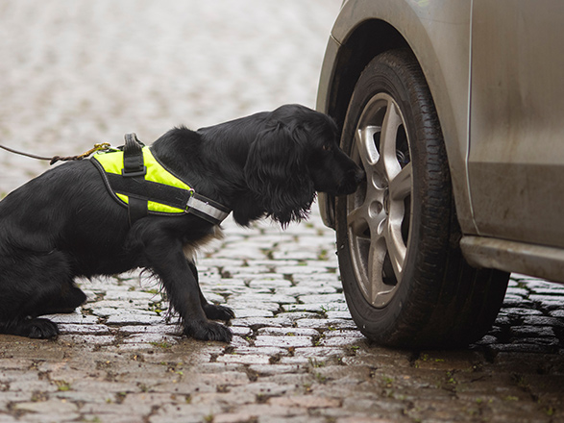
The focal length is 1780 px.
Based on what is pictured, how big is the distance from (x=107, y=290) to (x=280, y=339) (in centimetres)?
239

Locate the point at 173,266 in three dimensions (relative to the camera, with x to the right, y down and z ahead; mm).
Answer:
(-476, 242, 7781)

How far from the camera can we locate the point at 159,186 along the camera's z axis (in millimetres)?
7750

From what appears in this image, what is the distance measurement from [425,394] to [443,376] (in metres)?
0.47

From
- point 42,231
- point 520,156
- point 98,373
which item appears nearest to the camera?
point 520,156

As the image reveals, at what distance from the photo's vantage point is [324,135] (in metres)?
7.93

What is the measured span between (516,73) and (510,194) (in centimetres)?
38

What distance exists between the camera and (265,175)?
7871mm

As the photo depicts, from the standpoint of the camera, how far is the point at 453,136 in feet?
20.0

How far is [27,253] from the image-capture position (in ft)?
25.8

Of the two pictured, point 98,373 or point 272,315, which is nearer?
point 98,373

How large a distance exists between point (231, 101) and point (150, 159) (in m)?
18.2

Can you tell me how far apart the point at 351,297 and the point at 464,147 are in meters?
2.00

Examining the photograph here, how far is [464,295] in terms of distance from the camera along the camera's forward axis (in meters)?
6.61

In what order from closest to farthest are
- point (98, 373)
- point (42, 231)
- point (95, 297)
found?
point (98, 373), point (42, 231), point (95, 297)

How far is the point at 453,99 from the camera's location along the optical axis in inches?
240

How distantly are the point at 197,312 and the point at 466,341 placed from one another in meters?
1.31

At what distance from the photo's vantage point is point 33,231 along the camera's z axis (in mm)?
7897

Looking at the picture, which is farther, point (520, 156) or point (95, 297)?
point (95, 297)

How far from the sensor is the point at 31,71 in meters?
31.5

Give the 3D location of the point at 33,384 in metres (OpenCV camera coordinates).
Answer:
(-0.88, 0.61, 6.30)

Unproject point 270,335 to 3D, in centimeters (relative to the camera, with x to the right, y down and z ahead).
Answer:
(-5, 55, 780)
